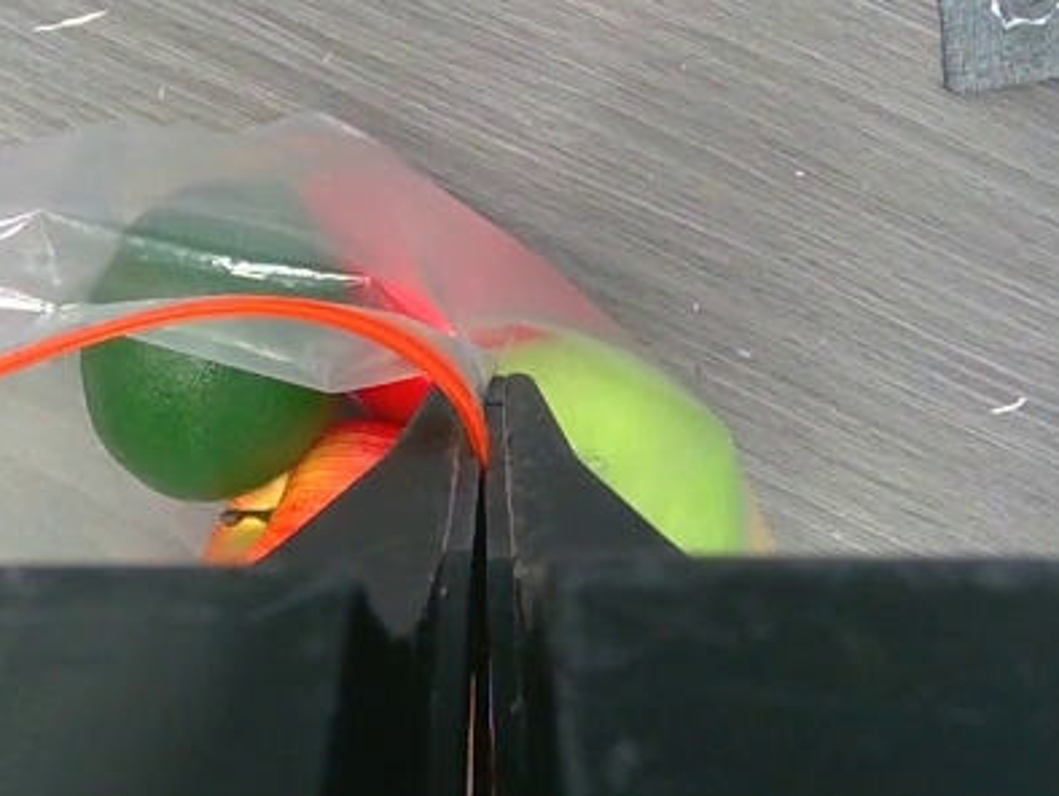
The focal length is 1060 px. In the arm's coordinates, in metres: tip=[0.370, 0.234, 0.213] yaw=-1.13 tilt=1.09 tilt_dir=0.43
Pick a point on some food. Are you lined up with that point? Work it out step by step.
Food: at (200, 428)
Going straight down, the gripper lands at: (488, 456)
Gap right in the image ≈ -0.066 m
Gap up in the image ≈ 0.003 m
Image right, in the arm's axes = (cos(yaw), sin(yaw)) = (cos(-1.13), sin(-1.13)) = (0.427, -0.904)
Image up, in the arm's axes = (-sin(yaw), cos(yaw)) = (0.904, 0.427)
Move = gap right * image right + gap up * image up = -0.066 * (0.427, -0.904) + 0.003 * (0.904, 0.427) = (-0.025, 0.061) m
New position = tip + move = (0.370, 0.234) + (-0.025, 0.061) = (0.345, 0.295) m
Distance to move = sqrt((-0.025)^2 + 0.061^2) = 0.066 m
Lined up (within 0.02 m)? 0.066 >= 0.02, so no
